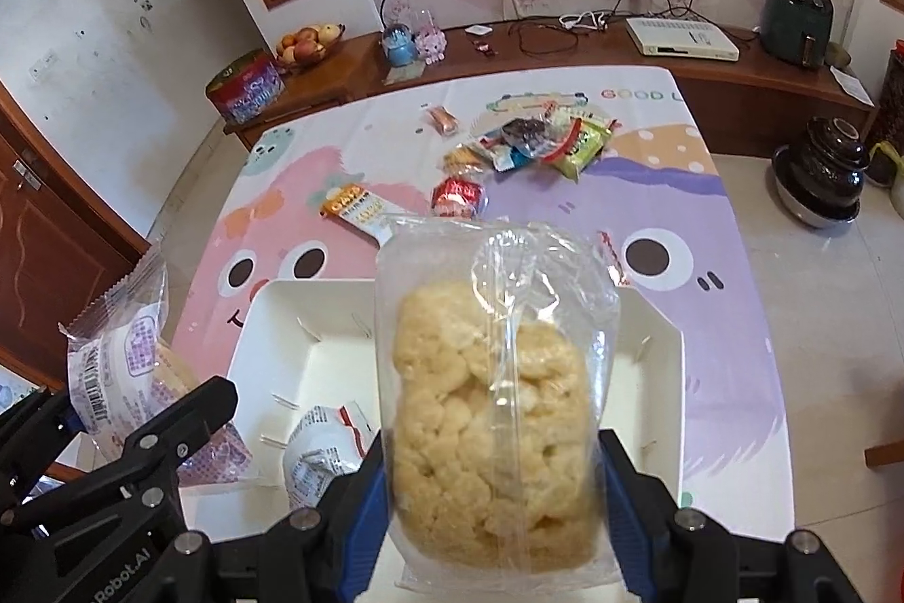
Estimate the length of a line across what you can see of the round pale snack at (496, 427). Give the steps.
Real size ~ 4.9 cm
Edge pixels: (394, 427), (591, 427)
Size in the image = 591 - 394 = 197 px
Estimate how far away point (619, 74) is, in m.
0.474
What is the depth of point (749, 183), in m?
1.157
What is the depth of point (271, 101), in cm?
100.3
